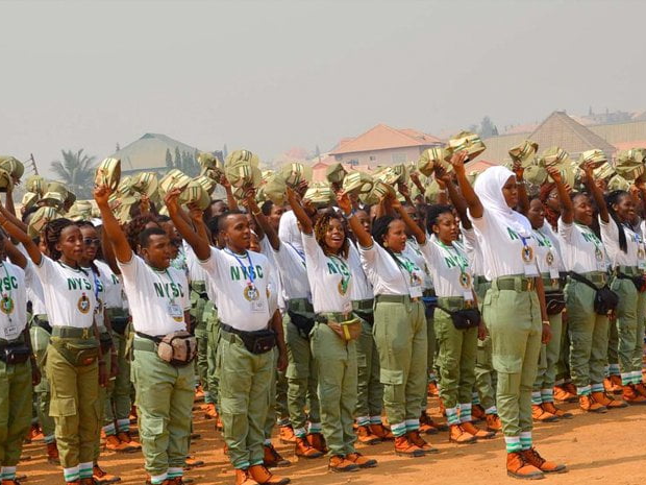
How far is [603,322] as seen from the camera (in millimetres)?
11879

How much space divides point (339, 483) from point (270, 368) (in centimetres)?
118

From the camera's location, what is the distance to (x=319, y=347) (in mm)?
9375

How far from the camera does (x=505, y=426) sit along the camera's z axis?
28.3 feet

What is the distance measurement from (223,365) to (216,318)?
1832 millimetres

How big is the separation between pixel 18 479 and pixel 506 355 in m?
4.83

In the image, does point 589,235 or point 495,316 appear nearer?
point 495,316

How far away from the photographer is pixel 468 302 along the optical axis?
10.7 meters

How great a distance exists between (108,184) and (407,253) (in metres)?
3.80

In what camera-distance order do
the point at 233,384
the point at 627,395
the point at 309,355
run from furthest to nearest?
the point at 627,395
the point at 309,355
the point at 233,384

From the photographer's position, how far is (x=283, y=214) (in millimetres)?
11225

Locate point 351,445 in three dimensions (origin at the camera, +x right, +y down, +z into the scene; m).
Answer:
(0.27, 1.88, 9.42)

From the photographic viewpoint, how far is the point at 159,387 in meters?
8.18

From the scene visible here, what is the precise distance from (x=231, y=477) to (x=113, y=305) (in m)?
2.57

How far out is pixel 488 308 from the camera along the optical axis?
8755mm

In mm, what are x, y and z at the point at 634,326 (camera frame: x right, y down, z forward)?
(3716, 1008, 12177)

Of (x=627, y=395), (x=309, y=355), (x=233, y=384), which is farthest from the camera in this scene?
(x=627, y=395)

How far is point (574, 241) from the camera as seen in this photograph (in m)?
11.7

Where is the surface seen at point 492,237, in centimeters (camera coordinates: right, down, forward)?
(146, -4, 877)

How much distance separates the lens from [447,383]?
10.6 meters

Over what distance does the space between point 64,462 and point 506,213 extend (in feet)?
14.3

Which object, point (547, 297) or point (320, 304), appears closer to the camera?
point (320, 304)
